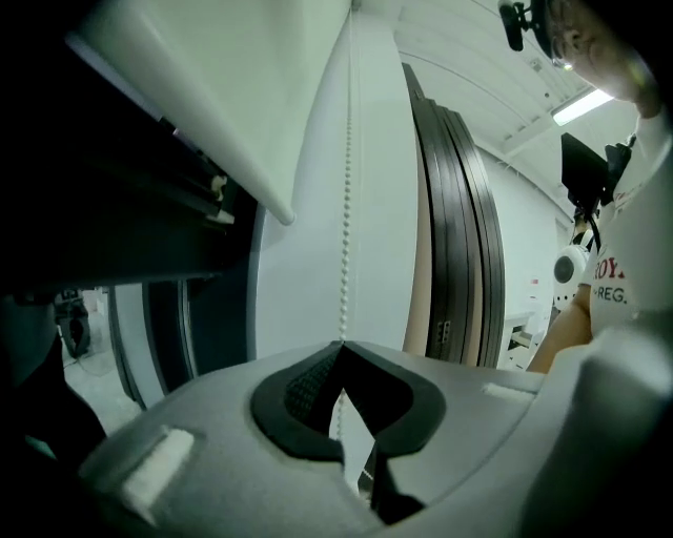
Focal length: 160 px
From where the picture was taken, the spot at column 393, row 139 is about 8.5 inches away.
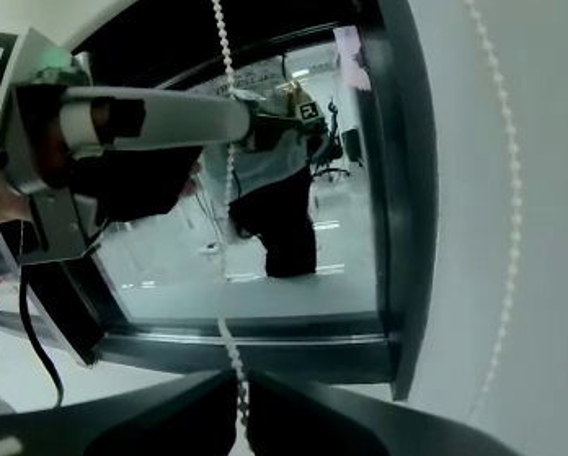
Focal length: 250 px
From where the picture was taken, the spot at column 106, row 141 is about 3.9 inches away.
